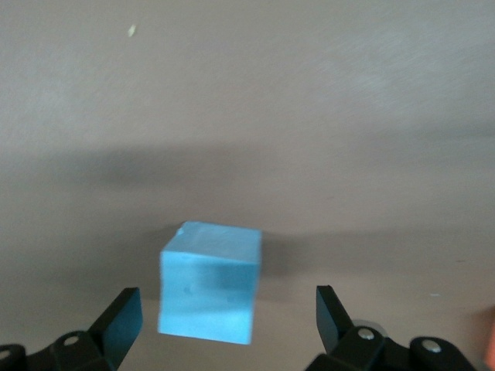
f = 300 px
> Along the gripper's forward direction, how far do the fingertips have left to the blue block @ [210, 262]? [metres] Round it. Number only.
0.02
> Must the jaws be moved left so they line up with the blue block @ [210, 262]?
yep
